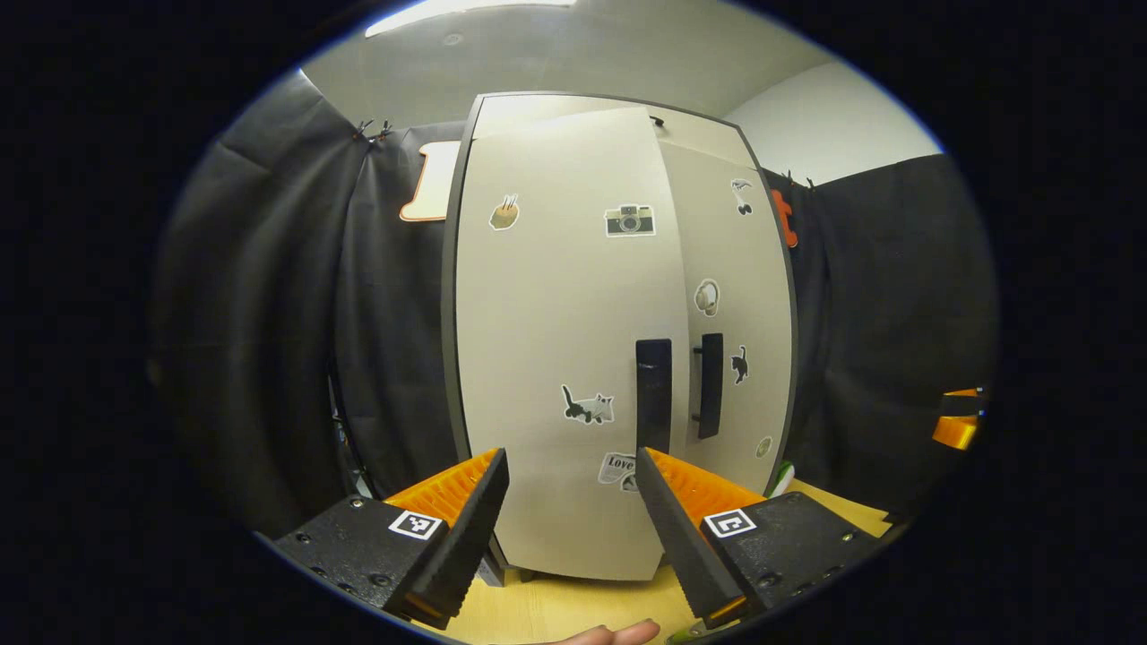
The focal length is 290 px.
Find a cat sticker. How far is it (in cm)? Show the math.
Pixel: (591, 410)
Opposite edges: (565, 402), (613, 413)
Size in pixels = sqrt((613 - 565)^2 + (413 - 402)^2) = 49 px
Physical size ≈ 4.5 cm
Distance = focal length * physical size / size in pixels = 290 * 4.5 / 49 = 26.6 cm
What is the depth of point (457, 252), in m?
0.291
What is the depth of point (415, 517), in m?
0.062
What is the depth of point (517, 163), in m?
0.285
